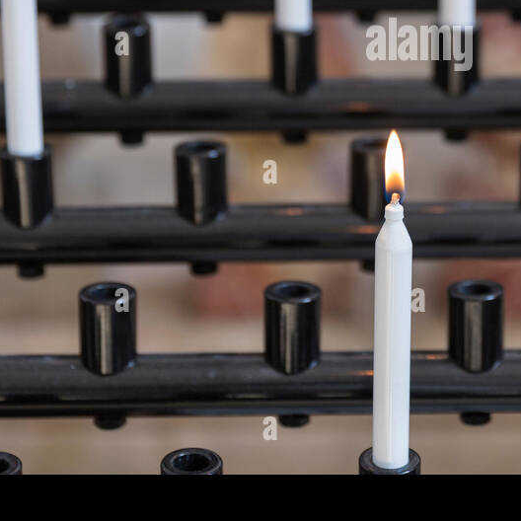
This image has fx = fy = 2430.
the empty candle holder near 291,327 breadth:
3 centimeters
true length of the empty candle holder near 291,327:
7 centimeters
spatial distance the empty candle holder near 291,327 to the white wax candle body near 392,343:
13 centimeters
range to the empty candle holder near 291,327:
124 centimeters
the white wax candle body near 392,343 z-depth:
111 centimeters
